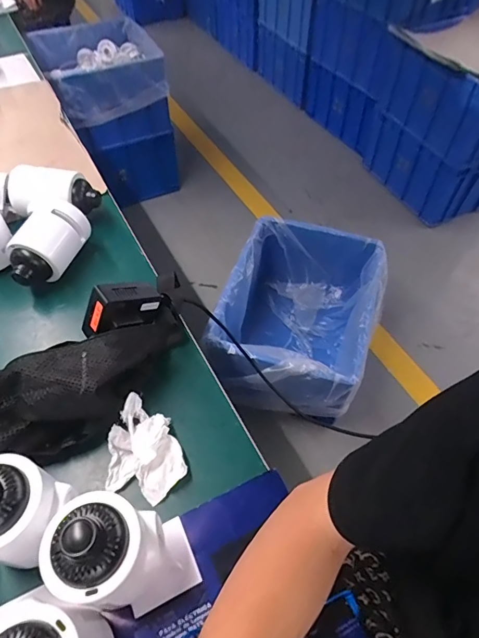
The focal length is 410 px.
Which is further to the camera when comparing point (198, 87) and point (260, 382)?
point (198, 87)

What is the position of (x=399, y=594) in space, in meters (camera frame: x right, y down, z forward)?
(0.156, 0.270, 0.398)

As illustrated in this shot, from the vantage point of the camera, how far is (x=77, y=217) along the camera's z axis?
57.5 cm

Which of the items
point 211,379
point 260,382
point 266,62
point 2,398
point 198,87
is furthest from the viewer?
point 266,62

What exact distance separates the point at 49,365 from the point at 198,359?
0.17 meters

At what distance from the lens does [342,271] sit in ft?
4.71

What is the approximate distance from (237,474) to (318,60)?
1844 mm

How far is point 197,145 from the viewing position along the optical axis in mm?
2029

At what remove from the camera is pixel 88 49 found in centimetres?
142.4

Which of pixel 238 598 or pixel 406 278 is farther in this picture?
pixel 406 278

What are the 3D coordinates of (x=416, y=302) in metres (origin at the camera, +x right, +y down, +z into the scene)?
(0.676, -0.065, 1.552)

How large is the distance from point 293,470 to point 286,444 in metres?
0.09

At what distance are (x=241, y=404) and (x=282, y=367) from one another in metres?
0.25

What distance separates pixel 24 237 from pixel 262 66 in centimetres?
206.8

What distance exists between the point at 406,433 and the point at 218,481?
20.9cm

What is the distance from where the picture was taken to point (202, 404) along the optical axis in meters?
0.48

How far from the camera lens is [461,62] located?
3.049 ft

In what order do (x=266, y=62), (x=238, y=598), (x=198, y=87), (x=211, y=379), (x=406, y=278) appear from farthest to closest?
1. (x=266, y=62)
2. (x=198, y=87)
3. (x=406, y=278)
4. (x=211, y=379)
5. (x=238, y=598)

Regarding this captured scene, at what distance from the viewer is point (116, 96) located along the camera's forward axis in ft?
4.42

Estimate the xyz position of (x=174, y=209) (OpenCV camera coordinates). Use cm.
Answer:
(-28.8, -48.1, 178.9)

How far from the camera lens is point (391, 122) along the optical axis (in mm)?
1533

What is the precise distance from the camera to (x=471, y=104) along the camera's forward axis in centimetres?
103.5

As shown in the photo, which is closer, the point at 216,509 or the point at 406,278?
the point at 216,509
